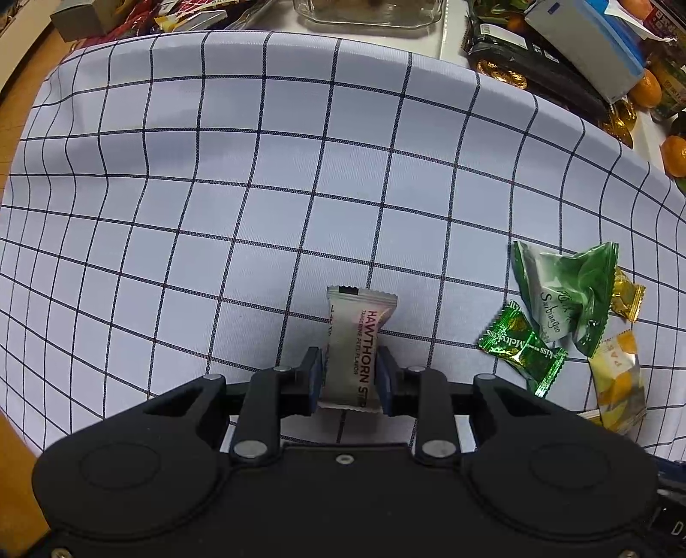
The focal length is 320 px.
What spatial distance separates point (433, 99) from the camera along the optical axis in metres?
0.16

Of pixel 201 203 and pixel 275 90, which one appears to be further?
pixel 201 203

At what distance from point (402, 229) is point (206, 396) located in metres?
0.14

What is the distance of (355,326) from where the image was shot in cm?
14.7

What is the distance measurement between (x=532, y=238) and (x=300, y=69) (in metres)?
0.18

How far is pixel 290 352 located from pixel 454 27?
26.6 cm

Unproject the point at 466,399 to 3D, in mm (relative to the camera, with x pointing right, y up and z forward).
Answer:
(39, -38, 93)

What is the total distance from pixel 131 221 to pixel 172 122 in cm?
7.4

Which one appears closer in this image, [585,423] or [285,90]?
[585,423]

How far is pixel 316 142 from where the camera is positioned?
184 millimetres

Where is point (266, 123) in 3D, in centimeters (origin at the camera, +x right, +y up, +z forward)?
(-5.0, 9.7, 17.9)

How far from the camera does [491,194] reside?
184mm

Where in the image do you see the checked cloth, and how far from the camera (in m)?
[214, 193], 0.188 m

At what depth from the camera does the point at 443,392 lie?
8.4cm

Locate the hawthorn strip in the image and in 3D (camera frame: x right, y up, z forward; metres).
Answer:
(358,343), at (0.006, -0.029, 0.146)

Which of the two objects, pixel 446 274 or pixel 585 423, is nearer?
pixel 585 423

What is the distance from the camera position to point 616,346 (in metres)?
0.17

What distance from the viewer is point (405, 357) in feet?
0.56

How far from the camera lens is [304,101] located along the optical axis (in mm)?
171
